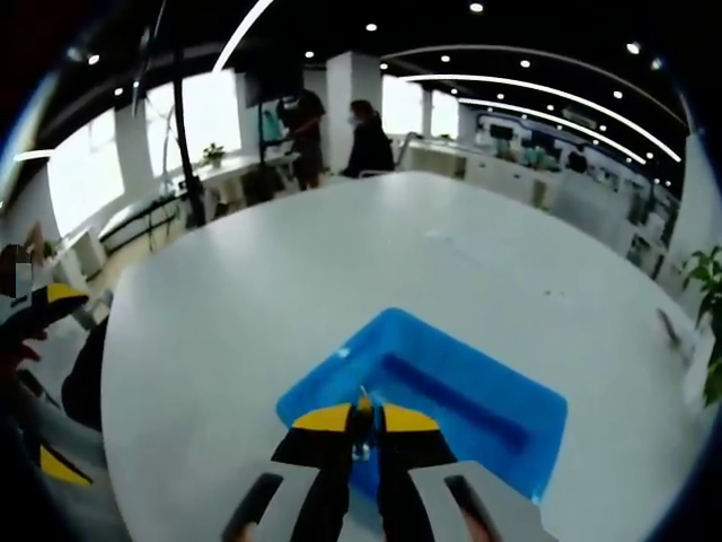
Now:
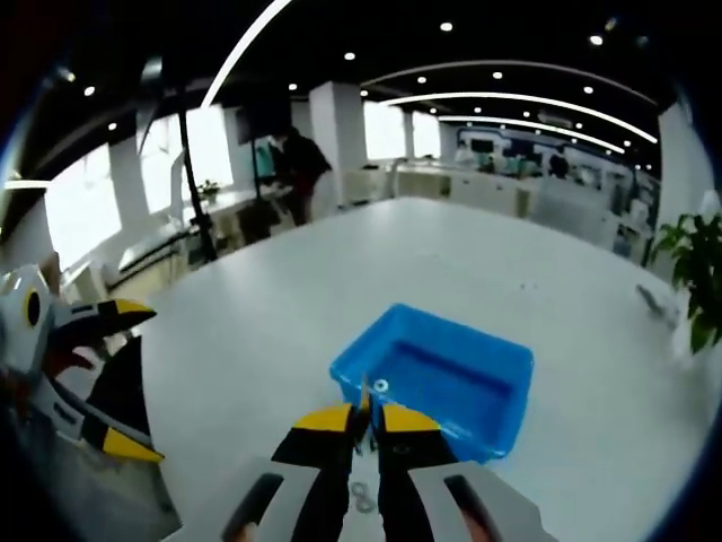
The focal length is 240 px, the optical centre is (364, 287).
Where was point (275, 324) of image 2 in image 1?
[246, 312]
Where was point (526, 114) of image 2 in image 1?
[550, 108]
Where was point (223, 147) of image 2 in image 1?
[233, 112]
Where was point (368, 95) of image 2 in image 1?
[388, 69]
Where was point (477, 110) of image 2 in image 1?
[500, 96]
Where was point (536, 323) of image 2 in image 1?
[558, 343]
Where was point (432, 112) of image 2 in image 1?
[453, 93]
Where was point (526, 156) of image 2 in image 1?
[545, 149]
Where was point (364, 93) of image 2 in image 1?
[384, 66]
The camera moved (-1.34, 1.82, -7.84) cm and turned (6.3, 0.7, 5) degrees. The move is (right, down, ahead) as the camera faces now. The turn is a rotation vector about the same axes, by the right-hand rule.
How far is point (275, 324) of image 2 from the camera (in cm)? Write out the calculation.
Match in image 1: (246, 312)
Lens distortion: too large to triangulate
Estimated depth ~ 35.3 cm
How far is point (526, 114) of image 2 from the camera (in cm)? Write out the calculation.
Match in image 1: (550, 108)
Lens distortion: too large to triangulate
Estimated depth ~ 318.8 cm
